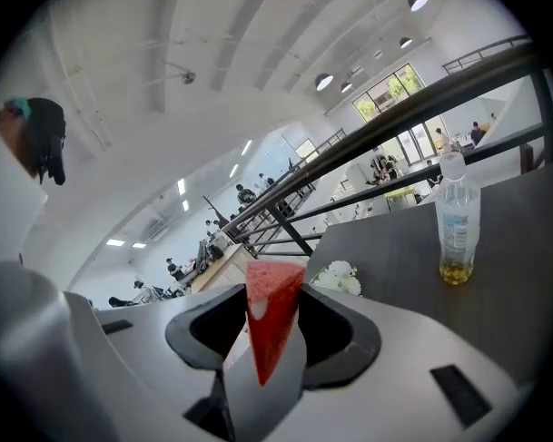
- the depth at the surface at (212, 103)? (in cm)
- 243.0cm
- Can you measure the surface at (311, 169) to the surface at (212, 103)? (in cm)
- 353.3cm
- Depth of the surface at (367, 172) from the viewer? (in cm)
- 643.3cm
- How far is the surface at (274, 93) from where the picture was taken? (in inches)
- 144.7in
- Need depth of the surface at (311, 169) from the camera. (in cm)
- 54.1cm
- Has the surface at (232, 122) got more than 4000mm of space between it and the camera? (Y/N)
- N
